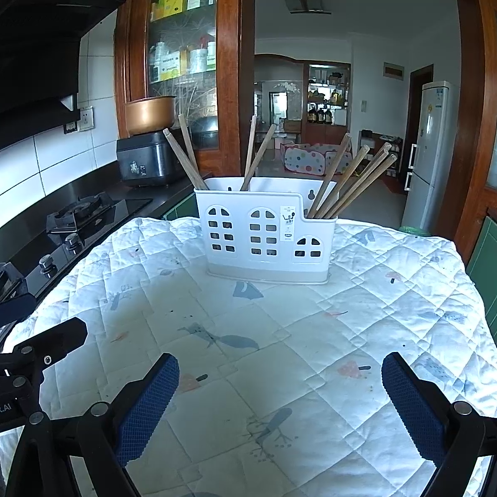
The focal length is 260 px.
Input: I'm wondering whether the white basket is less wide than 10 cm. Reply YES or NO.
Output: NO.
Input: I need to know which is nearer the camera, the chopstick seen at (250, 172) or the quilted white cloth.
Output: quilted white cloth
